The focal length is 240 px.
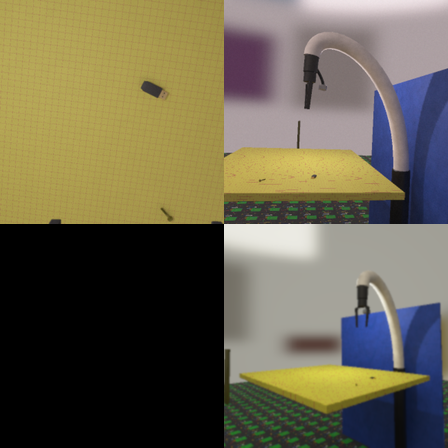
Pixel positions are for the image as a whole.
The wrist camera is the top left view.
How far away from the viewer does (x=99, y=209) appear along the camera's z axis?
0.43 m

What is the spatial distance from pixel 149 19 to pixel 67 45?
0.13m

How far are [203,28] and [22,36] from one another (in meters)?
0.28

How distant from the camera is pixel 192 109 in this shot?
1.287 feet

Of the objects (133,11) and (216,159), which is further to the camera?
(216,159)

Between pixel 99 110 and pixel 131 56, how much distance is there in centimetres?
10.1

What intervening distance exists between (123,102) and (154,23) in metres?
0.13

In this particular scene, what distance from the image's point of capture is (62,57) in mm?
384

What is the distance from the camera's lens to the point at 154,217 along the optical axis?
42.6 centimetres

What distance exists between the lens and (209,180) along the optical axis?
41.2 centimetres

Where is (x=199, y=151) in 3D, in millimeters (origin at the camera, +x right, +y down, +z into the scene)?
(147, 66, 404)

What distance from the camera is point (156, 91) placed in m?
0.38

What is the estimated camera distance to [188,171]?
410 millimetres

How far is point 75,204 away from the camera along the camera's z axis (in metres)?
0.43

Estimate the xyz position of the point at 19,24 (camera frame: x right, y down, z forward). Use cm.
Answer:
(-14.4, -13.6, 37.7)

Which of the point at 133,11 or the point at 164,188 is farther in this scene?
the point at 164,188

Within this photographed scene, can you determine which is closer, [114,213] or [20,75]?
[20,75]
